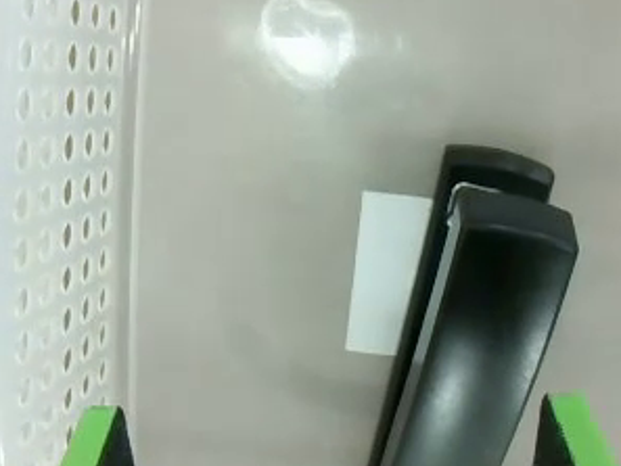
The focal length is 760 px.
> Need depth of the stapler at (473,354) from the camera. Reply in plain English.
The stapler at (473,354) is at a depth of 0.18 m.
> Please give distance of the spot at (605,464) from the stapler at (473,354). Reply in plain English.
Measured point to point, the spot at (605,464) and the stapler at (473,354) are 0.07 m apart.
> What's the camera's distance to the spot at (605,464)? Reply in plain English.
Looking through the camera, the spot at (605,464) is about 0.11 m away.
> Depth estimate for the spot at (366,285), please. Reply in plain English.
Along the camera's viewing axis, the spot at (366,285) is 0.23 m out.
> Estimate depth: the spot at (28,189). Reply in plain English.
In camera coordinates, the spot at (28,189) has a depth of 0.18 m.
